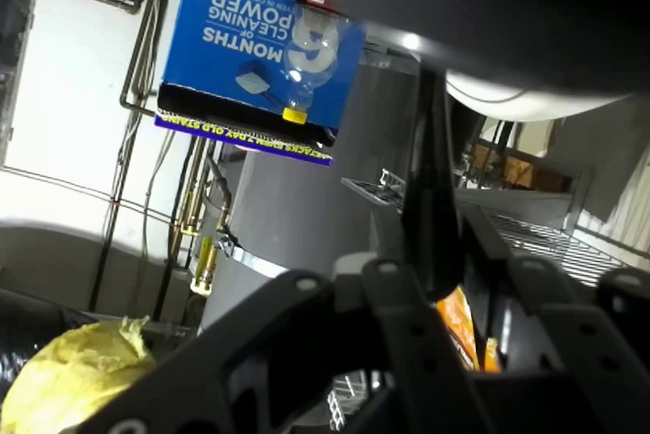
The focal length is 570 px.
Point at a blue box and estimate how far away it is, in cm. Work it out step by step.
Location: (263, 55)
Edges: (176, 20), (356, 65)
Apparent size = √((356 - 176)² + (65 - 20)²) = 186 px
Real size ≈ 28.8 cm
Depth = focal length × real size / apparent size = 570 × 28.8 / 186 = 88.3 cm
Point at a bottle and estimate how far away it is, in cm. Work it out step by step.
Location: (319, 27)
Edges: (283, 59), (332, 73)
Apparent size = √((332 - 283)² + (73 - 59)²) = 51 px
Real size ≈ 8.1 cm
Depth = focal length × real size / apparent size = 570 × 8.1 / 51 = 90.5 cm
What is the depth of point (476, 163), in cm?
130.3
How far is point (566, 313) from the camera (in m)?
0.103
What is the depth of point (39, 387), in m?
1.682
